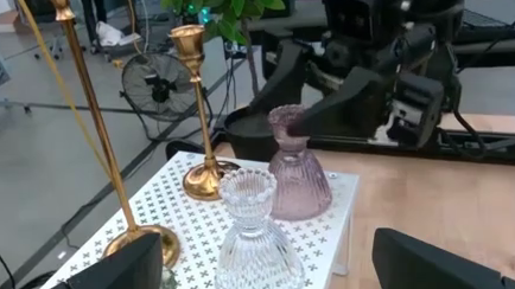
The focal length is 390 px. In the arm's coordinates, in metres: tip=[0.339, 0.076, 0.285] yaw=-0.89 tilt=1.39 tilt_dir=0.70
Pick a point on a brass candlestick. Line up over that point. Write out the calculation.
Brass candlestick: at (201, 179)
Going straight down, the gripper lands: below the picture
Gap right in the picture: about -0.053 m
Gap up in the picture: about 0.257 m
Picture right, in the arm's axes = (cos(yaw), sin(yaw)) = (cos(-0.89), sin(-0.89)) = (0.629, -0.777)
Picture up, in the arm's axes = (-sin(yaw), cos(yaw)) = (0.777, 0.629)
Move = gap right * picture right + gap up * picture up = -0.053 * (0.629, -0.777) + 0.257 * (0.777, 0.629) = (0.166, 0.203) m
Goal = tip + move = (0.339, 0.076) + (0.166, 0.203) = (0.505, 0.279) m
Distance to move = sqrt(0.166^2 + 0.203^2) = 0.262 m
Lined up before the move (within 0.02 m)? 0.262 >= 0.02, so no
